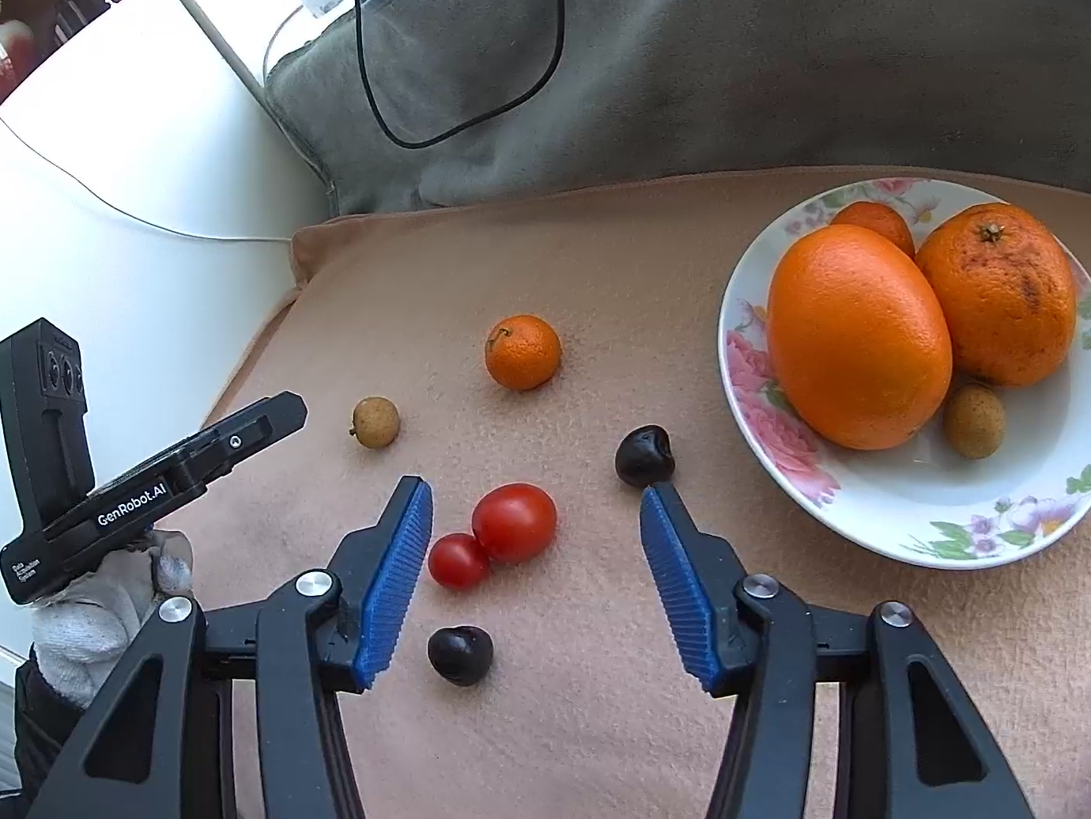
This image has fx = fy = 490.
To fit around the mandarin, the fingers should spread 1.5 inches.
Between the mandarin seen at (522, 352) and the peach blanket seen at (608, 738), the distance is 6.6 inches.
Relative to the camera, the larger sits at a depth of 6.9 inches.
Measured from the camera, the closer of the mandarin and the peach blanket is the peach blanket.
